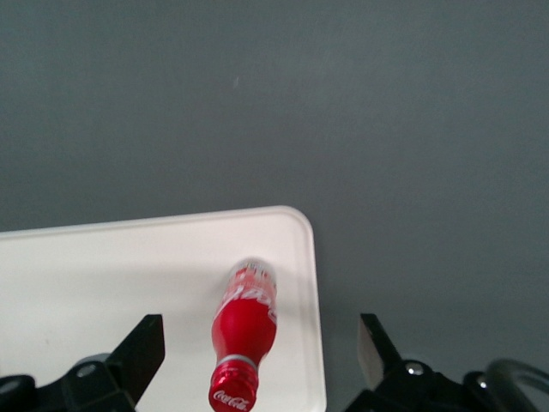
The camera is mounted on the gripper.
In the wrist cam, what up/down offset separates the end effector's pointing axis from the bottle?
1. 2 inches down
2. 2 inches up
1

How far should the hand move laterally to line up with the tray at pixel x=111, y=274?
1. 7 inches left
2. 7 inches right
1

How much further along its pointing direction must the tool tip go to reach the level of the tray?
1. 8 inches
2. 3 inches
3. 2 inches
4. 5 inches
1

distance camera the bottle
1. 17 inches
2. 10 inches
2

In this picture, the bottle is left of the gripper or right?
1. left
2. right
1

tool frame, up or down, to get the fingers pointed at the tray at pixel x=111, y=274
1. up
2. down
2

